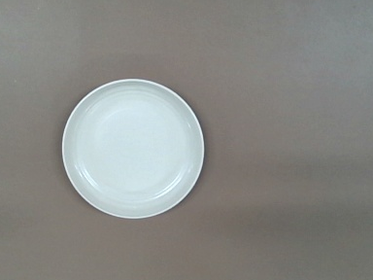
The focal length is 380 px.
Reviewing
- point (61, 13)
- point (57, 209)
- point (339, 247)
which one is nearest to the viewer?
point (61, 13)

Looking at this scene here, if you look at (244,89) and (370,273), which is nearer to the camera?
(244,89)

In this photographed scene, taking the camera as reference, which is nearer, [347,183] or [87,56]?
[87,56]

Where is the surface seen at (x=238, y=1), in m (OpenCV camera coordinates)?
(0.069, -0.187, 0.525)

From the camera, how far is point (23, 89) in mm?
516

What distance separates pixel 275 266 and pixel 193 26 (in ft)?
1.253

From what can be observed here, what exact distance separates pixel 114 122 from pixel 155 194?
0.397 ft

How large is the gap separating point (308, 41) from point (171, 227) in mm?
330

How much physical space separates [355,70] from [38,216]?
50.7 centimetres

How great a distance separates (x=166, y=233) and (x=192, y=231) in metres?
0.040

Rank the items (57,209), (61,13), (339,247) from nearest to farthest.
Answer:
(61,13) → (57,209) → (339,247)

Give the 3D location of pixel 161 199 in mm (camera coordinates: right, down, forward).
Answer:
(-37, 88, 547)

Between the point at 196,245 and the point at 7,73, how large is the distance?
0.376m

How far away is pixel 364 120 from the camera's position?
569mm

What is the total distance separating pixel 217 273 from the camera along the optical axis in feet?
1.924

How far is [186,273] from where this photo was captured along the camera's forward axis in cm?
58.2

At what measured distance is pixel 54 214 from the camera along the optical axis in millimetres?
548

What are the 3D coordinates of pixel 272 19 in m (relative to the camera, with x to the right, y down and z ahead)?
(0.116, -0.165, 0.533)

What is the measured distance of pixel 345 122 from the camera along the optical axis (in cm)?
56.6

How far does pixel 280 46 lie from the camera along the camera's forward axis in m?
0.540

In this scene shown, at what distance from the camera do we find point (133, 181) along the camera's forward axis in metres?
0.548

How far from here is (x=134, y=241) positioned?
1.858 feet

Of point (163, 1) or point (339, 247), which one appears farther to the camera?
point (339, 247)
